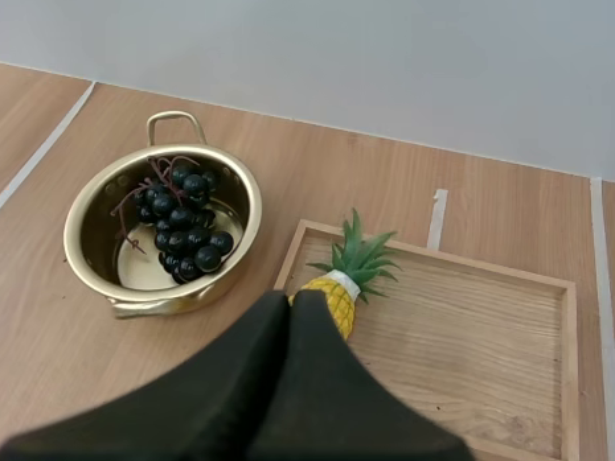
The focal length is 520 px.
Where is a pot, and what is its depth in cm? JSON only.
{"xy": [94, 212], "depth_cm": 46.1}
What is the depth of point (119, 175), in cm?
47.7
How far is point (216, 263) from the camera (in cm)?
40.4
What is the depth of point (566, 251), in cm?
50.7
